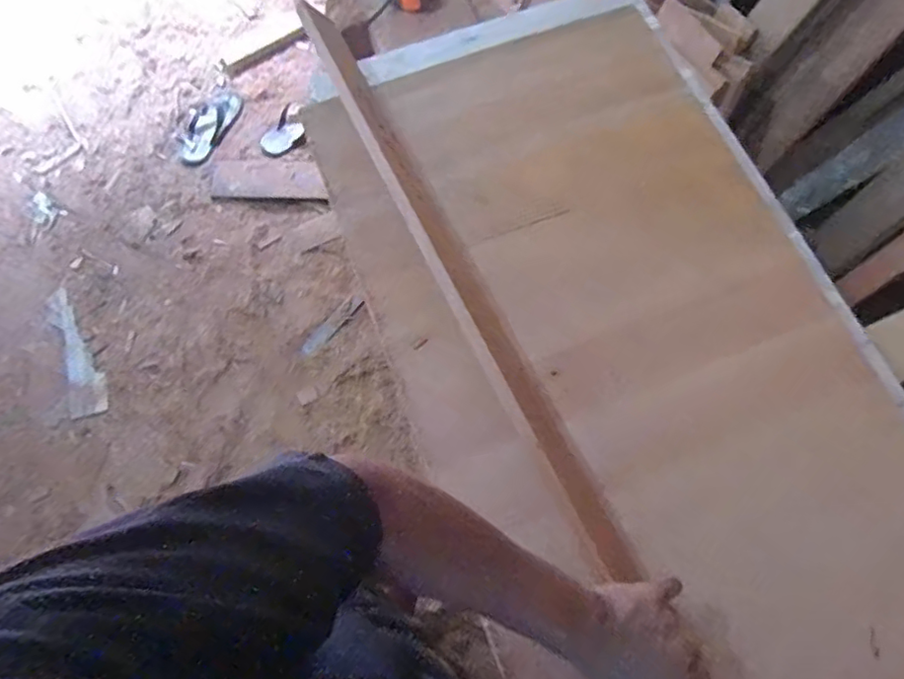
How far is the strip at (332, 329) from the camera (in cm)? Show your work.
Endpoints: (302, 355), (360, 297)
True size ~ 22.1 cm
Size in the image = sqrt((360 - 302)**2 + (355 - 297)**2) = 82 px
Focal length ~ 590 px
Distance = focal length * true size / size in the image = 590 * 22.1 / 82 = 159.0 cm
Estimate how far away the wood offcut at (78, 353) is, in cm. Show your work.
Endpoints: (61, 286), (91, 416)
True size ~ 34.8 cm
Size in the image = sqrt((91 - 61)**2 + (416 - 286)**2) = 133 px
Distance = focal length * true size / size in the image = 590 * 34.8 / 133 = 154.4 cm
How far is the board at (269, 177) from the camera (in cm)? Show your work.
Endpoints: (211, 178), (323, 181)
True size ~ 33.7 cm
Size in the image = sqrt((323 - 211)**2 + (181 - 178)**2) = 112 px
Distance = focal length * true size / size in the image = 590 * 33.7 / 112 = 177.5 cm
